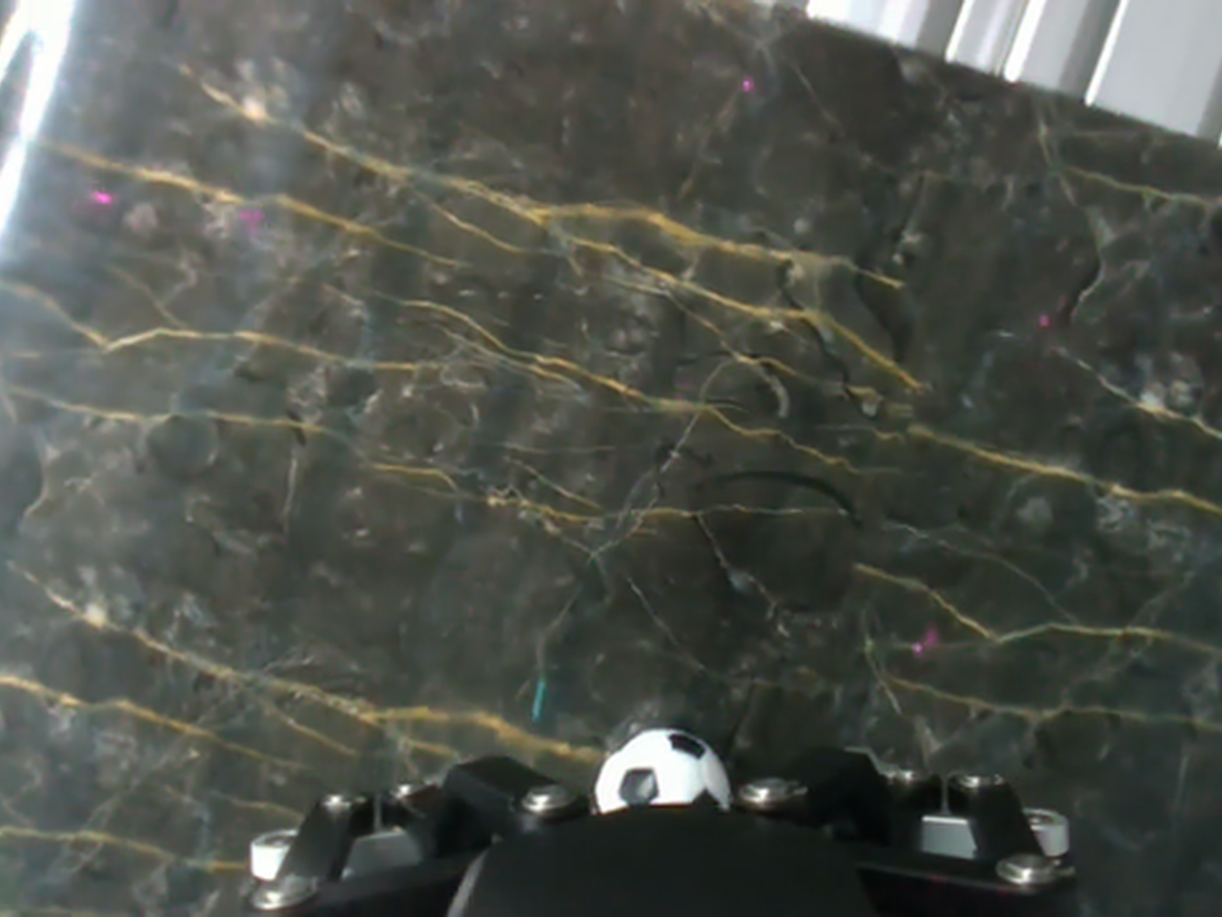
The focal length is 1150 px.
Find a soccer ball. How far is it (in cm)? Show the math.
Pixel: (663, 773)
Opposite edges: (601, 771), (723, 768)
Size in pixels = √((723 - 601)² + (771 - 768)²) = 122 px
Actual size ≈ 3.2 cm
Distance from the camera = focal length · actual size / size in pixels = 1150 · 3.2 / 122 = 30.2 cm
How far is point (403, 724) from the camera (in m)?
0.322
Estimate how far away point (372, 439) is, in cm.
32.0
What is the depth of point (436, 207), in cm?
31.7
